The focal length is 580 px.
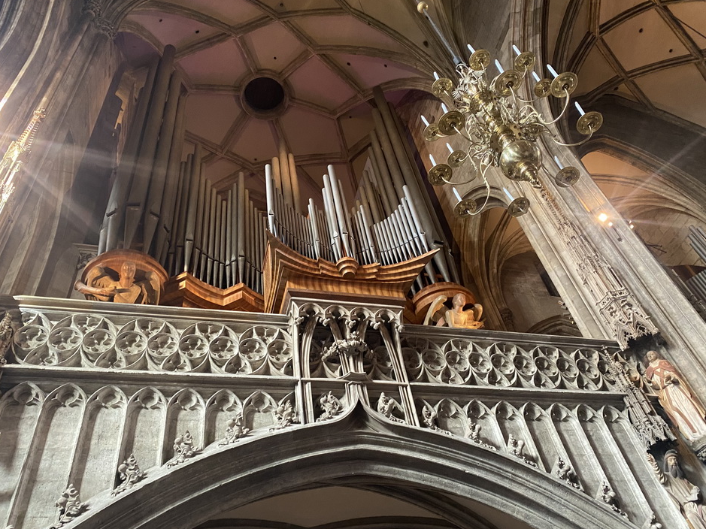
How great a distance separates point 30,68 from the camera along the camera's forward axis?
5.77 meters

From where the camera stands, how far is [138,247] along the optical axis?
6595 millimetres

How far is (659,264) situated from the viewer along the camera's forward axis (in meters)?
5.95

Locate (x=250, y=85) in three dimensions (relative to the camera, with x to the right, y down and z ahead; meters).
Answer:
(-2.06, -3.62, 11.73)

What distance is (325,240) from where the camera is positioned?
20.8 feet

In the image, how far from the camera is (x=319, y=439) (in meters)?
3.99

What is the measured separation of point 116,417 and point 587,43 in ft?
32.1

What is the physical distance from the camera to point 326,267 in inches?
211

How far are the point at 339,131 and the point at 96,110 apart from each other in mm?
5211

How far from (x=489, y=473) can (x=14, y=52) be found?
602cm

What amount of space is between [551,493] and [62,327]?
371 cm

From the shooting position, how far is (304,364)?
14.6 ft

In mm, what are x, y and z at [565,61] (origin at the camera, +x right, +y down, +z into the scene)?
(3386, -3247, 9257)

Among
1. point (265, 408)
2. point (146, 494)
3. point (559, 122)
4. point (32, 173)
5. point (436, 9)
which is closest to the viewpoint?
point (146, 494)

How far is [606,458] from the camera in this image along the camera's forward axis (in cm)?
460

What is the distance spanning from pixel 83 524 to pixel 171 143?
21.2 feet

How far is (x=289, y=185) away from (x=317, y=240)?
2.49 m

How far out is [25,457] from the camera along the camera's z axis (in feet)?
11.2

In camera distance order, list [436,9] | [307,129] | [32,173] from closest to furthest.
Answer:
[32,173], [436,9], [307,129]

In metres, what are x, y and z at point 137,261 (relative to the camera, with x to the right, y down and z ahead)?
(-2.21, -0.03, 5.93)

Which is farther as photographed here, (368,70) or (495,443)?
(368,70)

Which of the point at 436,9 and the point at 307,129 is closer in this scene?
the point at 436,9
